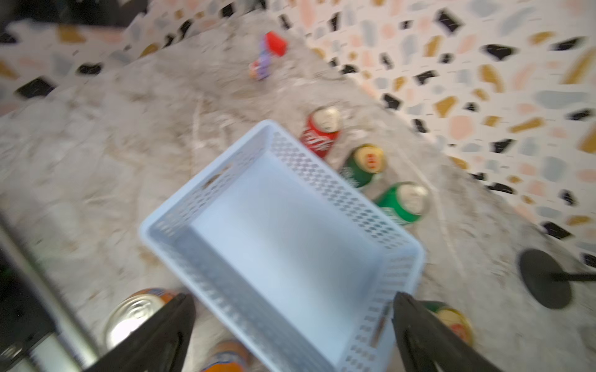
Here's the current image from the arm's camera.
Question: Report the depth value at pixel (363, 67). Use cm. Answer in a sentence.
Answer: The range from the camera to pixel (363, 67) is 57.9 centimetres.

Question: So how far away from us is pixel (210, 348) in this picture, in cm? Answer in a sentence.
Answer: The depth of pixel (210, 348) is 29.6 centimetres.

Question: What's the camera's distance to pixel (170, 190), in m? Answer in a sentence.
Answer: The camera is separated from pixel (170, 190) by 0.376 metres.

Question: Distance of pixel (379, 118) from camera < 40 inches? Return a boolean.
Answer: True

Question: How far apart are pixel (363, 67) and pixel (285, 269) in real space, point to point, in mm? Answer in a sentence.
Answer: Measured point to point, pixel (363, 67) and pixel (285, 269) are 533 millimetres apart.

